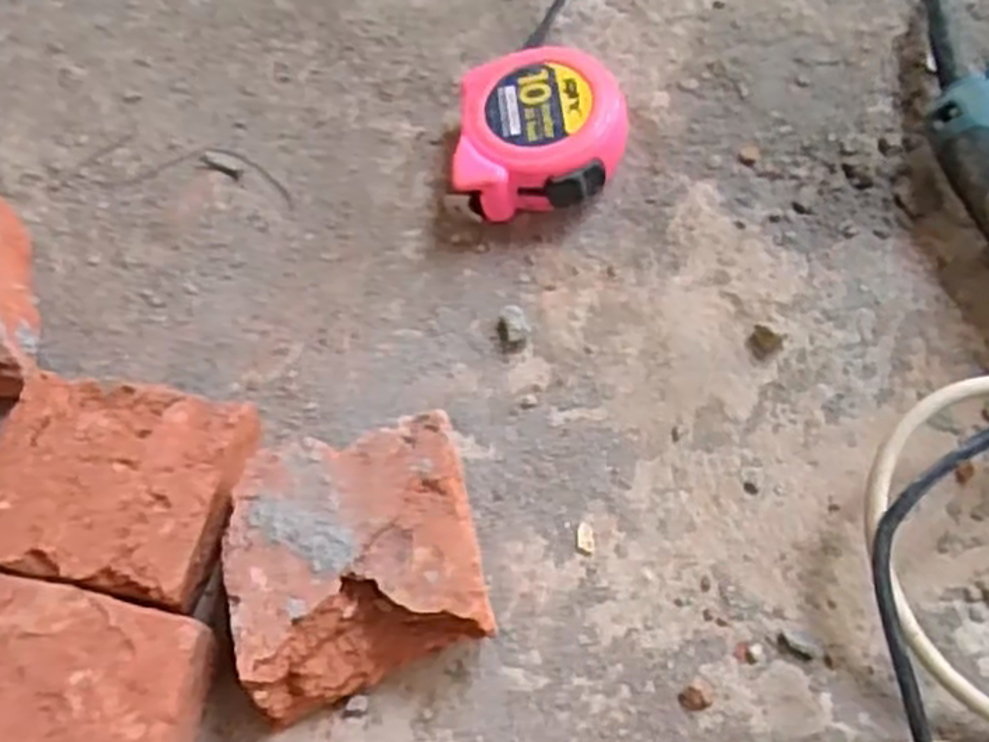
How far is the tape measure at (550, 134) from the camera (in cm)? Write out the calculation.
Endpoints: (458, 138), (627, 137)
True span ≈ 8.9 cm
Span in pixels = √((627 - 458)² + (138 - 137)²) = 169 px
Focal length ≈ 1000 px
Depth = focal length · true span / span in pixels = 1000 · 8.9 / 169 = 52.7 cm
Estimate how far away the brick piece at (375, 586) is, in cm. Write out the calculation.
Endpoints: (307, 437), (364, 689)
True span ≈ 11.5 cm
Span in pixels = √((364 - 307)² + (689 - 437)²) = 258 px
Depth = focal length · true span / span in pixels = 1000 · 11.5 / 258 = 44.6 cm
